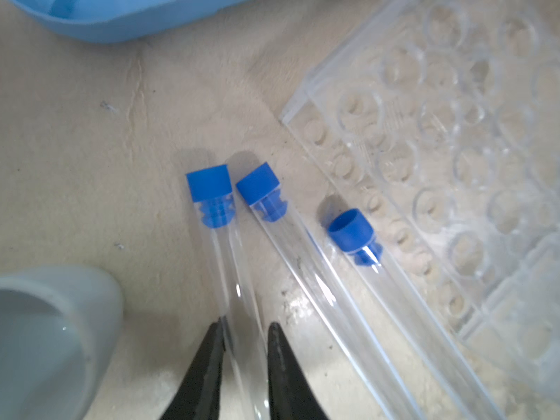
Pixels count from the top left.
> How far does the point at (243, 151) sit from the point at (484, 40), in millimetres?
124 mm
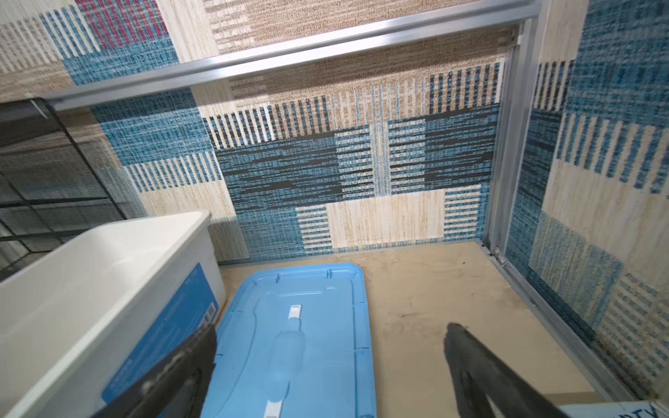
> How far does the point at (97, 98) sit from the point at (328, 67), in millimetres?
400 mm
